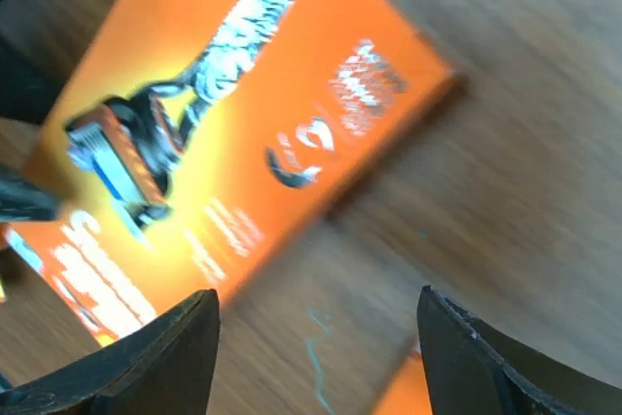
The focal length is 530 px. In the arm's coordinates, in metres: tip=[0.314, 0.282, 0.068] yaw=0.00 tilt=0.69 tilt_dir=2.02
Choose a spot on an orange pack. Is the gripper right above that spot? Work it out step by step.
Orange pack: at (248, 72)
Spot straight below the gripper: (367, 247)
Gap right in the picture ≈ -0.034 m
Gap up in the picture ≈ 0.063 m
Picture right, in the arm's axes = (cos(yaw), sin(yaw)) = (cos(0.00), sin(0.00)) = (1.000, 0.000)
Picture up, in the arm's axes = (-sin(yaw), cos(yaw)) = (0.000, 1.000)
Move = gap right × picture right + gap up × picture up = -0.034 × (1.000, 0.000) + 0.063 × (0.000, 1.000) = (-0.034, 0.063) m
Goal = tip + move = (0.314, 0.282) + (-0.034, 0.063) = (0.280, 0.345) m
Length of the move = √((-0.034)² + 0.063²) = 0.072 m
Lined up (within 0.02 m)? 0.072 ≥ 0.02, so no
